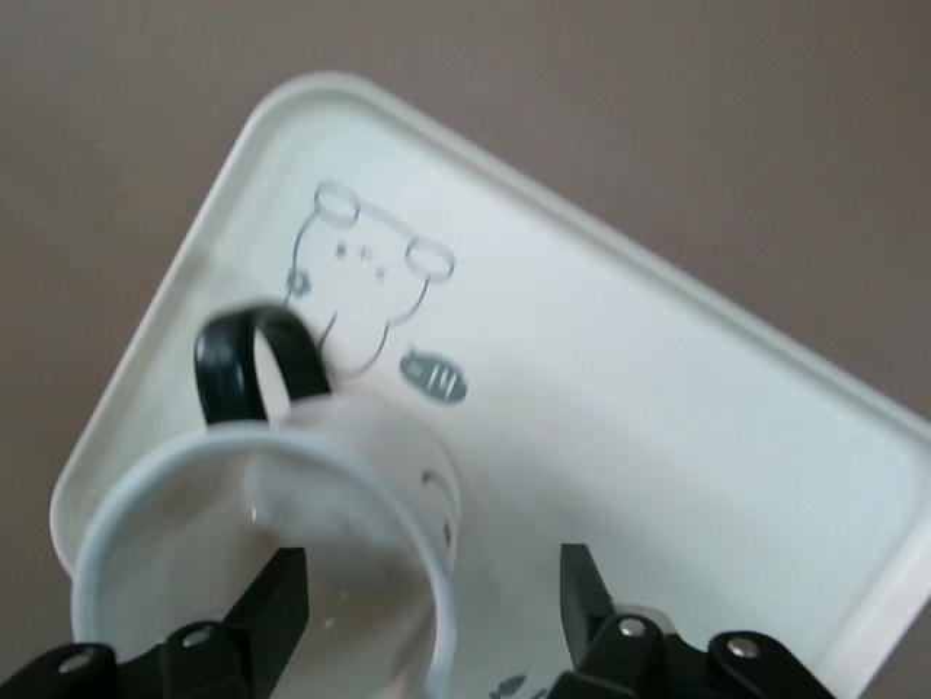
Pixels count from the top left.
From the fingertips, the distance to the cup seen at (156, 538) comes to 3 inches.
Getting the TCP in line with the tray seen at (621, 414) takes 3 inches to the right and 1 inch up.
